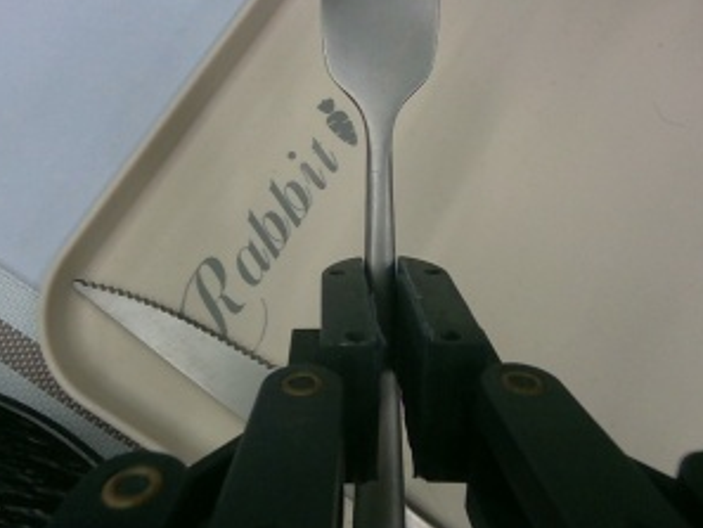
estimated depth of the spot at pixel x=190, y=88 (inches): 7
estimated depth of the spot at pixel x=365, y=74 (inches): 4
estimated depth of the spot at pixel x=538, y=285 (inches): 7
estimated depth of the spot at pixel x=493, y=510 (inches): 3
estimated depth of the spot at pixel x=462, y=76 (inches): 8
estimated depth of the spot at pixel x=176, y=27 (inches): 8
